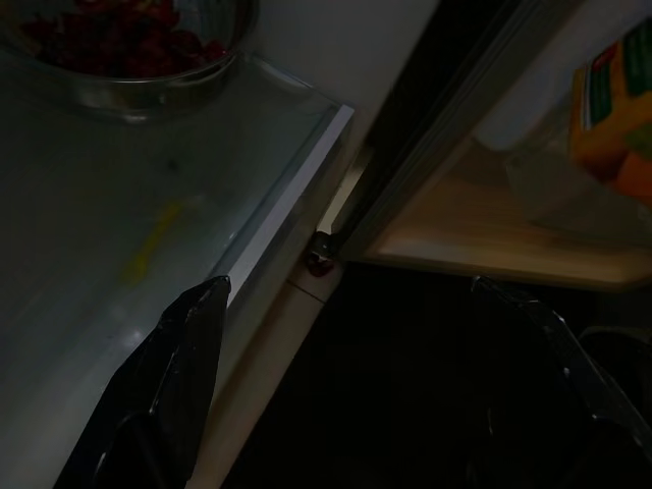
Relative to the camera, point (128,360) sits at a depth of 73 mm.
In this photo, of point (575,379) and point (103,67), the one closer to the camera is point (575,379).
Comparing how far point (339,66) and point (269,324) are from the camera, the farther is point (269,324).
